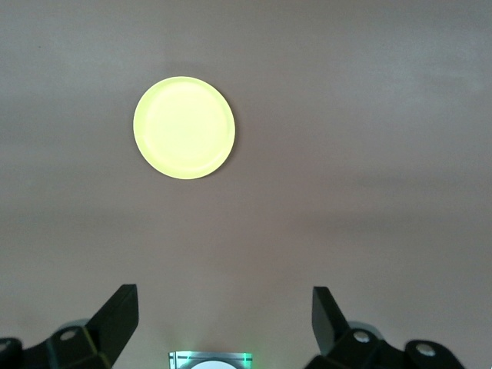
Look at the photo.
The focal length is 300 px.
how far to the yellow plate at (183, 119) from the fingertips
44.3 cm
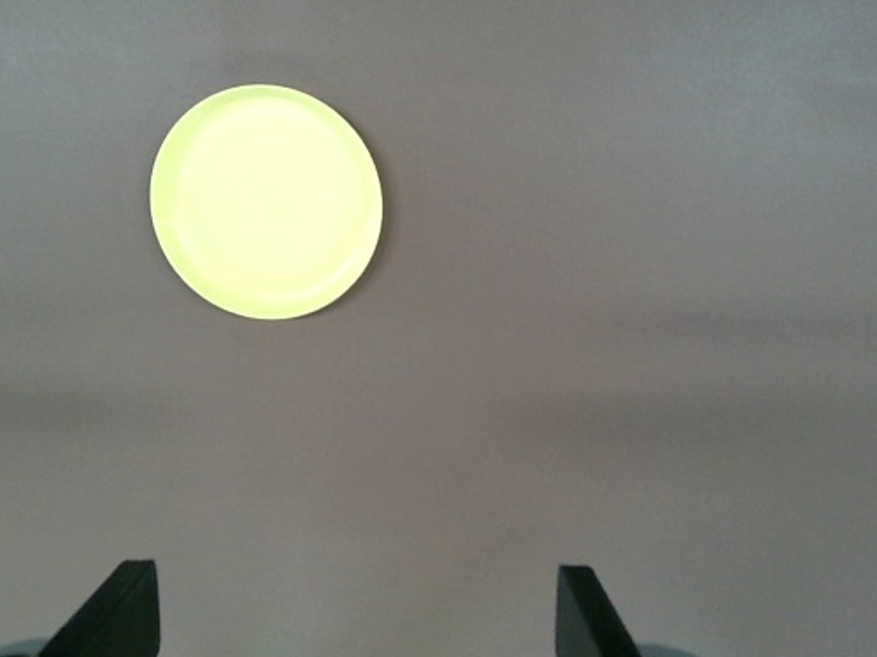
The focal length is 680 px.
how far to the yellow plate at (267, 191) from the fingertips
44.1 cm
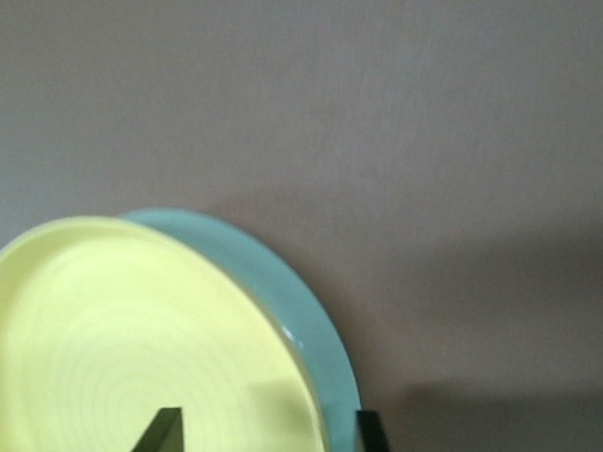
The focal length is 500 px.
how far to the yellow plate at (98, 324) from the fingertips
11.3 cm
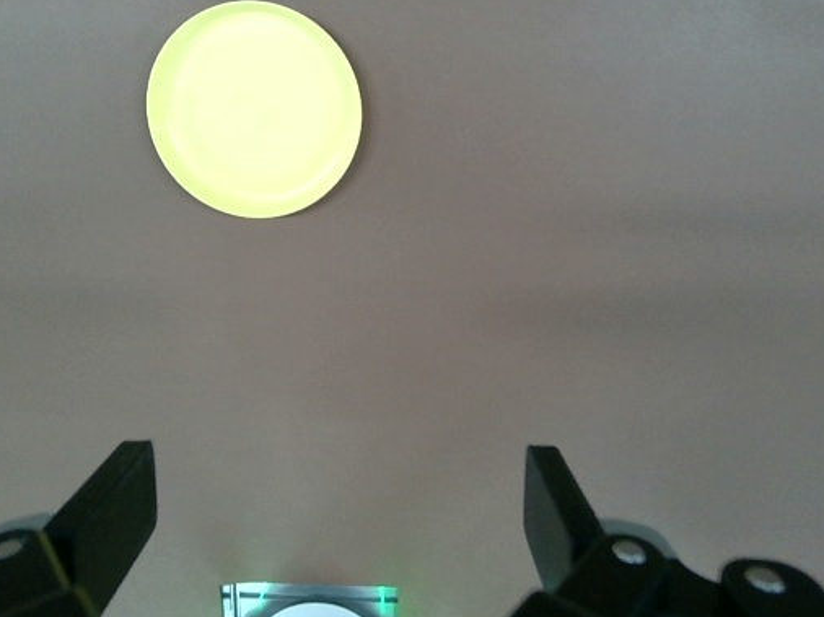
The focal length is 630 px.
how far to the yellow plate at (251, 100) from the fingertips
44.2 cm
